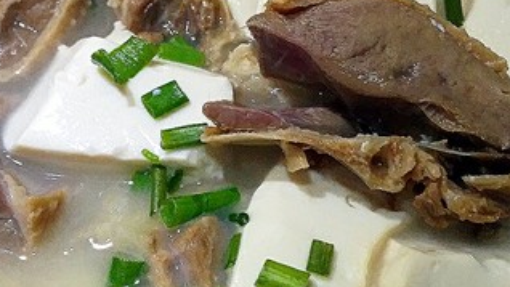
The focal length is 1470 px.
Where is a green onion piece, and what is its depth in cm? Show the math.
Location: (196, 204)
Edges: (159, 215), (238, 193)
Size in pixels = sqrt((238 - 159)^2 + (215 - 193)^2) = 82 px
True size: about 1.5 cm
Distance from the camera = focal length * true size / size in pixels = 1470 * 1.5 / 82 = 26.9 cm
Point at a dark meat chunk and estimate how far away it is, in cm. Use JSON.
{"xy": [392, 64], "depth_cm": 25.9}
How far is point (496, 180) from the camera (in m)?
0.256
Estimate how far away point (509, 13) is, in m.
0.292
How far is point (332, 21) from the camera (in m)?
0.263
